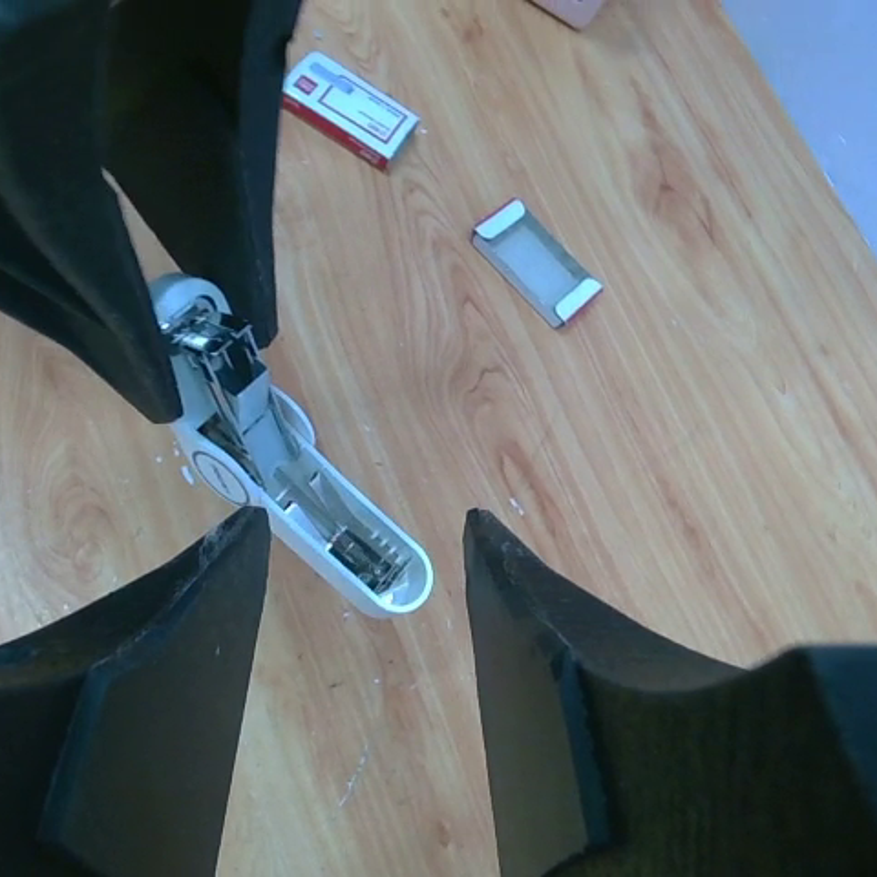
L/R offset to the small white box @ (324,92) (cm) = left 3.1
the small white box @ (324,92) z distance from camera (cm) = 37.8
